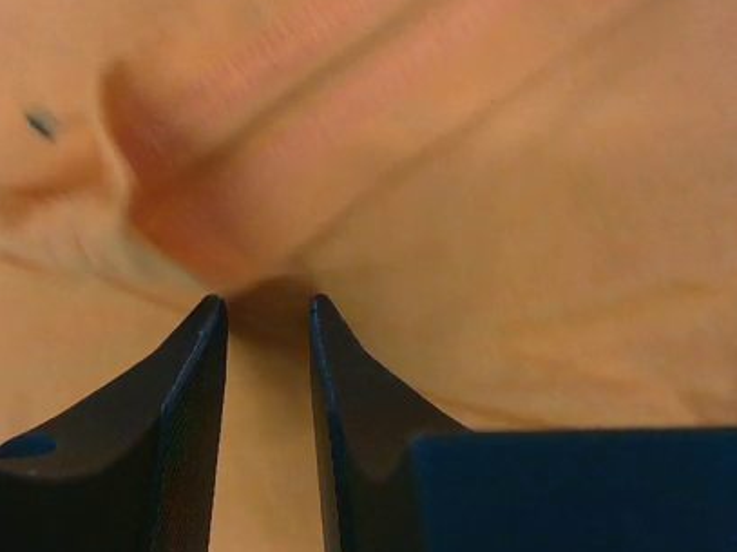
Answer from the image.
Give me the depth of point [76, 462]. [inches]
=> 2.7 inches
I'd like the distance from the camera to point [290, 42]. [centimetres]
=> 13.8 centimetres
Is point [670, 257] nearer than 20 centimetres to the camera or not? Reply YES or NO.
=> YES
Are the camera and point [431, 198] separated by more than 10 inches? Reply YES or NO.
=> NO
